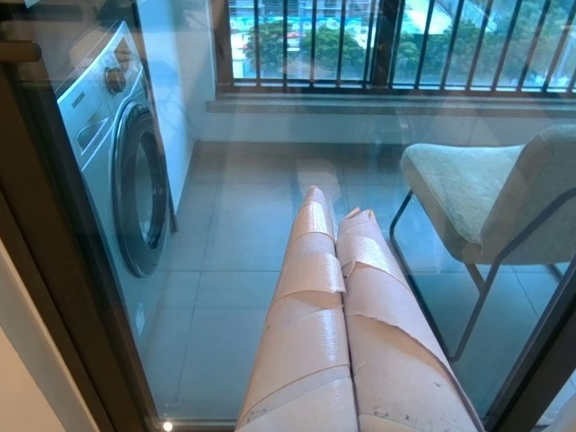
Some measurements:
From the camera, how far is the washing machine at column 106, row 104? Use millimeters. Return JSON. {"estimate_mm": 585}
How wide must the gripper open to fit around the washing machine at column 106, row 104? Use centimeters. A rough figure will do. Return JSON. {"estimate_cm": 12}
